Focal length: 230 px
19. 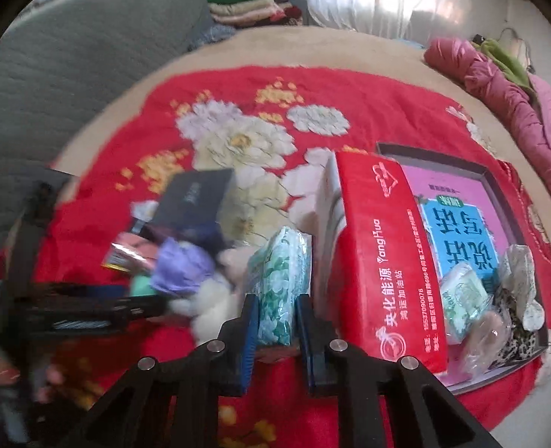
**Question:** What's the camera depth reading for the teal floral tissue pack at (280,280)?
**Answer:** ~11.9 cm.

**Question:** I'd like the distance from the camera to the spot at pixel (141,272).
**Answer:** ~18.5 cm.

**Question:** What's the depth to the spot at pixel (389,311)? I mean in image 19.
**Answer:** ~10.5 cm.

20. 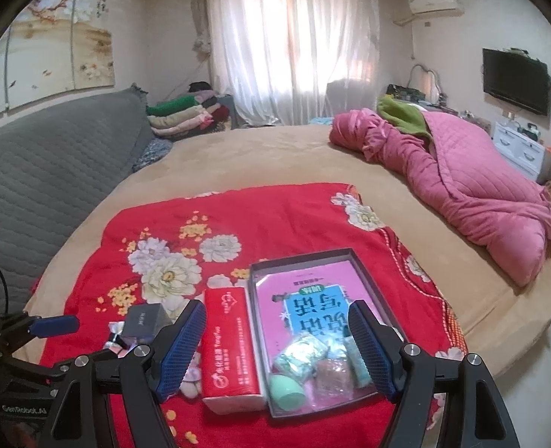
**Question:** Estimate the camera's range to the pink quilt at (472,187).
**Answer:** ~54.0 cm.

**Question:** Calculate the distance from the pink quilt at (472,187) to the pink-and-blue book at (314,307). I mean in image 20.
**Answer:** ~64.5 cm.

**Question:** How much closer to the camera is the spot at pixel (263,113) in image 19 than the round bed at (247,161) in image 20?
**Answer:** 71.2 cm.

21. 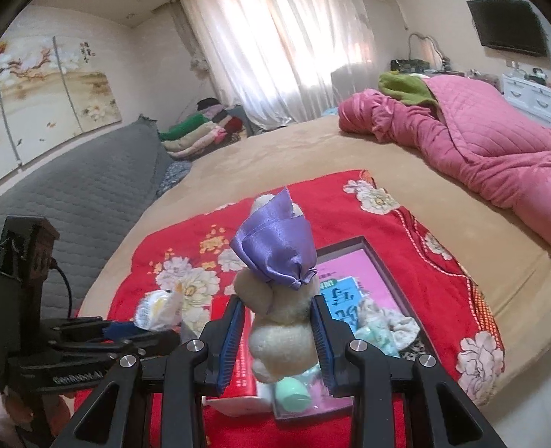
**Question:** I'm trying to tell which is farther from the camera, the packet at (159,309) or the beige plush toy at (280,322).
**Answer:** The packet.

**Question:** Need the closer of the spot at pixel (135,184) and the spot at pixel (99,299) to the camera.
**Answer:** The spot at pixel (99,299).

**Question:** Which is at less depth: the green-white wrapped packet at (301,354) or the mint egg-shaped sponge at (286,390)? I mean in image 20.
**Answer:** The mint egg-shaped sponge.

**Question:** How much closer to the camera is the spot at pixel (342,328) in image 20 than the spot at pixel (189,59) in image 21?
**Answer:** 184.2 cm.

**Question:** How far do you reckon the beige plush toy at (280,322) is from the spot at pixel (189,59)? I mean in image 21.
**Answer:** ~314.9 cm.

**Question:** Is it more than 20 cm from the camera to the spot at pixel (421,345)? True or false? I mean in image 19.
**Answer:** False.

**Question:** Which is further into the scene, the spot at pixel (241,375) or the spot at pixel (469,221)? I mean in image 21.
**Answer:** The spot at pixel (469,221).

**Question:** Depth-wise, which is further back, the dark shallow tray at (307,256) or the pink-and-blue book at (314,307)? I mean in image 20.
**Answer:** The dark shallow tray.

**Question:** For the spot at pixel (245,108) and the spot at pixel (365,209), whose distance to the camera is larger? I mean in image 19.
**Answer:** The spot at pixel (245,108).

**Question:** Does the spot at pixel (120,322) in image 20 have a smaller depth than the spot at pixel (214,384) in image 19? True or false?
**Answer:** False.

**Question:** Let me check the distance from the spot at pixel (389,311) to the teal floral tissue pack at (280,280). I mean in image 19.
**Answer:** ~6.2 cm.

